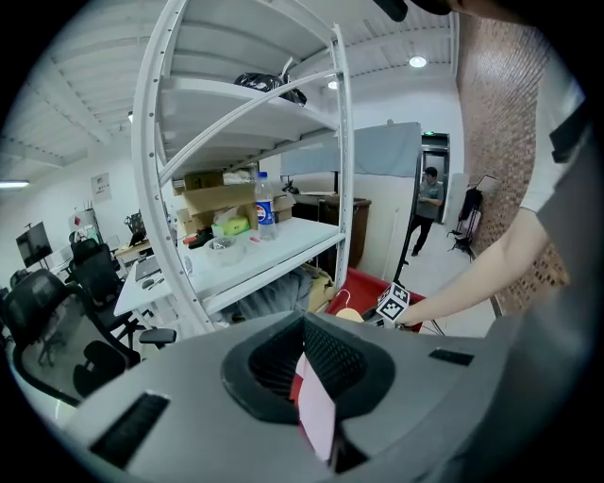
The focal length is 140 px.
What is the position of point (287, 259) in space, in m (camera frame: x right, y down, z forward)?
(-0.042, 0.065, 0.410)

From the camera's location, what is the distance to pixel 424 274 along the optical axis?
1938mm

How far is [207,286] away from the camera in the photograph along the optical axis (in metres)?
0.246

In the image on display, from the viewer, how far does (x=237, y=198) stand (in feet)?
1.618

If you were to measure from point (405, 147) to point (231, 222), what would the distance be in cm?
157.9

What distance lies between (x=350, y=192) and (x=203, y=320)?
599 millimetres

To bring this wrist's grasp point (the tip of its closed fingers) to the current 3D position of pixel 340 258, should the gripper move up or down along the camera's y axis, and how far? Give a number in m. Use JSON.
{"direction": "down", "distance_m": 0.048}

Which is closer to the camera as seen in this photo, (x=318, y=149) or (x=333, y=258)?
(x=333, y=258)

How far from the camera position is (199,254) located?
1.262 ft

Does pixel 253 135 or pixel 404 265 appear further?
pixel 404 265

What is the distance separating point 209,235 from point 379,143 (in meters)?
1.664

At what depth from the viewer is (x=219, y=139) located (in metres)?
0.463

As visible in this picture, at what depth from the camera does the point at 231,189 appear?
525 millimetres

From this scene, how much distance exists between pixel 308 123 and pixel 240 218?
0.448 meters

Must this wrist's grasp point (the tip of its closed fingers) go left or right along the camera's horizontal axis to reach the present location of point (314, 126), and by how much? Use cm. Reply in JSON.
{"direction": "right", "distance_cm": 4.0}

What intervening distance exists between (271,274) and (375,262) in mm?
1662

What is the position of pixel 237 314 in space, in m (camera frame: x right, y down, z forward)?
(-0.233, 0.280, 0.453)

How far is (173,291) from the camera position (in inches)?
6.18

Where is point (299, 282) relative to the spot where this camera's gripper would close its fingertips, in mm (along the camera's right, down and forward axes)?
(-16, 128, 447)

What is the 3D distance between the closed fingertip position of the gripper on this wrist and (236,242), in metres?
0.328

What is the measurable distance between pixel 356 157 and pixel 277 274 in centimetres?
164.1

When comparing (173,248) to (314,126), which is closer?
(173,248)

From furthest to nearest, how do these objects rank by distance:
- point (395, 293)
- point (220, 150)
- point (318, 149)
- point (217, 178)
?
point (318, 149)
point (217, 178)
point (220, 150)
point (395, 293)

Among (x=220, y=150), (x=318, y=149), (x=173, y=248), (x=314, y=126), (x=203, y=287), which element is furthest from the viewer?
(x=318, y=149)

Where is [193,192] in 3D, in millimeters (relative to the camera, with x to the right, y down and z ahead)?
(-393, -164, 435)

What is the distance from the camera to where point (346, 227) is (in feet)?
1.961

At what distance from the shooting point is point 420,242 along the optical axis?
7.740 ft
